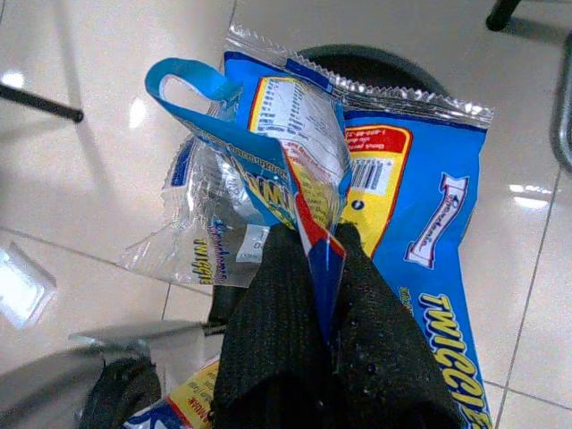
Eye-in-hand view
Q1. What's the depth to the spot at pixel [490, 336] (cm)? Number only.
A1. 52.5

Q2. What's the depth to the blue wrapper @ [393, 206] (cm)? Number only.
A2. 12.5

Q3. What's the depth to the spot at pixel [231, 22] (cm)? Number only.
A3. 64.6

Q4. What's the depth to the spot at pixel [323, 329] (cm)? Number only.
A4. 6.4

